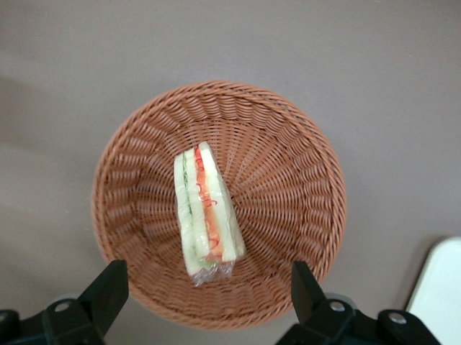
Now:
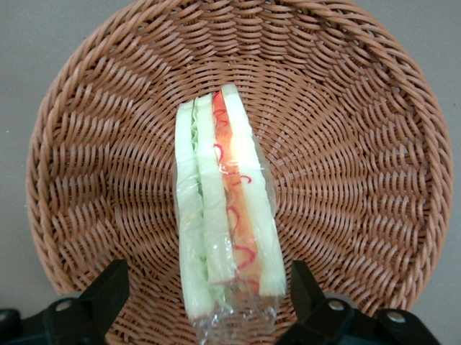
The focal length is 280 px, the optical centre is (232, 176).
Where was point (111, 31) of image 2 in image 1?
[130, 124]
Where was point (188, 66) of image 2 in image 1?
[178, 130]
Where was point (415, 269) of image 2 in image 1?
[329, 241]
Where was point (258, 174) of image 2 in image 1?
[221, 198]
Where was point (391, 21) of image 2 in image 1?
[306, 81]
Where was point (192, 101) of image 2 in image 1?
[182, 154]
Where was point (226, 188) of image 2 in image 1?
[204, 209]
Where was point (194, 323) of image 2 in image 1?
[191, 277]
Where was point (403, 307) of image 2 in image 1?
[326, 265]
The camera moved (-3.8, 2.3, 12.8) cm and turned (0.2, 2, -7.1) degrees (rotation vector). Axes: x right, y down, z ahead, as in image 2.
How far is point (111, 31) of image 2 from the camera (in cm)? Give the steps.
In image 1: (130, 124)
Lens distortion: small
With the camera's turn undone = (130, 124) rotated by (-0.2, -2, 7.1) degrees = (126, 111)
Shift in y = 111 − 31 = 80 px
Pixels from centre = 111 − 176 = -65 px
Depth = (focal length × move down − pixels from centre × move ahead) / shift = (280 × 2.3 − (-65) × 12.8) / 80 = (644 − (-832)) / 80 = 1476 / 80 = 18.4 cm
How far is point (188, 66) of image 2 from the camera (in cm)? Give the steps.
In image 1: (178, 130)
Lens distortion: small
With the camera's turn undone = (178, 130) rotated by (-0.2, -2, 7.1) degrees = (174, 124)
Shift in y = 124 − 66 = 58 px
Pixels from centre = 124 − 176 = -52 px
Depth = (focal length × move down − pixels from centre × move ahead) / shift = (280 × 2.3 − (-52) × 12.8) / 58 = (644 − (-665.6)) / 58 = 1309.6 / 58 = 22.6 cm
